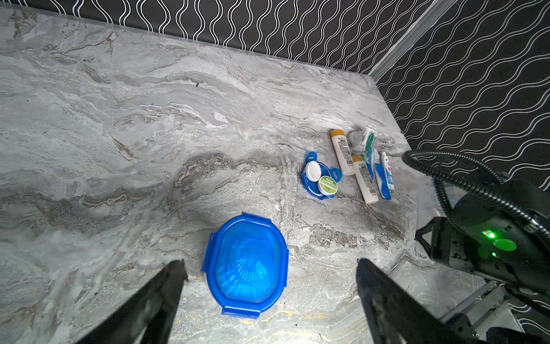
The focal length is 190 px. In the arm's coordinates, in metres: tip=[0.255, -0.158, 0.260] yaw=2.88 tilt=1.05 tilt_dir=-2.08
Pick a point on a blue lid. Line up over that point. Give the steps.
Blue lid: at (245, 265)
Where the gripper would land: (227, 277)
Gap right in the picture ≈ 0.016 m
Gap up in the picture ≈ 0.009 m
Picture right, in the arm's axes = (cos(yaw), sin(yaw)) = (cos(2.88), sin(2.88)) = (-0.966, 0.259)
Picture up, in the arm's axes = (-sin(yaw), cos(yaw)) = (-0.259, -0.966)
Move = gap right × picture right + gap up × picture up = 0.016 × (-0.966, 0.259) + 0.009 × (-0.259, -0.966) = (-0.018, -0.005) m
Target = tip + move = (0.255, -0.158) + (-0.018, -0.005) = (0.237, -0.163) m
Distance to move = √((-0.018)² + (-0.005)²) = 0.019 m
Lined up to begin with (within 0.02 m)? 0.019 < 0.02, so yes
